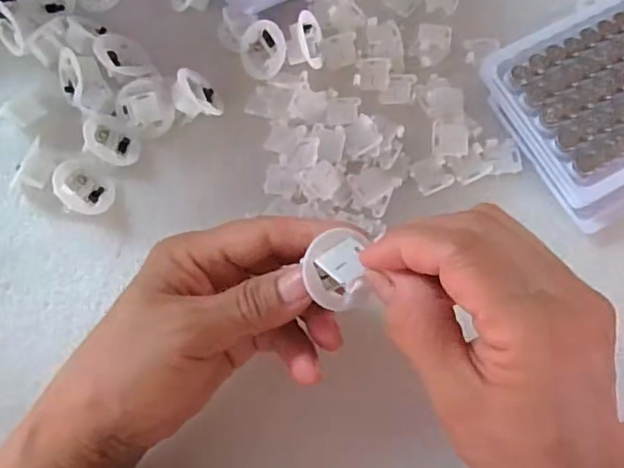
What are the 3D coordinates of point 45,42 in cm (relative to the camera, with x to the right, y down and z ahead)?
(-15.9, -11.4, 34.8)

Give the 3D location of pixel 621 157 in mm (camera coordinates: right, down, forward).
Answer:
(164, -41, 303)

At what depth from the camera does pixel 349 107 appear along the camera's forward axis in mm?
338

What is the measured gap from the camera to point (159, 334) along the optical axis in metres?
0.225

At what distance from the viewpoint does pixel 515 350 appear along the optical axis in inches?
7.01

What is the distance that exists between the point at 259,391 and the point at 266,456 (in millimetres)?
32

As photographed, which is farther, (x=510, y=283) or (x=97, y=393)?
(x=97, y=393)

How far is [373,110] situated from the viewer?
0.338m

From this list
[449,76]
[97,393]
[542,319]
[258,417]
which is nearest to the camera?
[542,319]

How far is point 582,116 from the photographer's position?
0.309m

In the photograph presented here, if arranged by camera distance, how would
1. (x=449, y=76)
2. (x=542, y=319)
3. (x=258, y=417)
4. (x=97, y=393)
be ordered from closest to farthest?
(x=542, y=319)
(x=97, y=393)
(x=258, y=417)
(x=449, y=76)

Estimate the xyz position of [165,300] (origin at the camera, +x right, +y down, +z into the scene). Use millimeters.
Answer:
(-58, 26, 231)

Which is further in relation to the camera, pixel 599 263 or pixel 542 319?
pixel 599 263

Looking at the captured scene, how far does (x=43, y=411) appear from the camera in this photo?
9.01 inches

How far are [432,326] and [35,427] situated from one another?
159mm

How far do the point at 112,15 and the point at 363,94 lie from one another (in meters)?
0.167

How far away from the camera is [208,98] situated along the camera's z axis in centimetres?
34.2

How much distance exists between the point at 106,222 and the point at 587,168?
26.3 centimetres

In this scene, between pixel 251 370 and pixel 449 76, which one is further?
pixel 449 76

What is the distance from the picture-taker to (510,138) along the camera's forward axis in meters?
0.327

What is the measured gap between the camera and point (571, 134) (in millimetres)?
306

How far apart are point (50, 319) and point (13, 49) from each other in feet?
0.563

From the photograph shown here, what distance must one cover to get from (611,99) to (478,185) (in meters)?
0.084
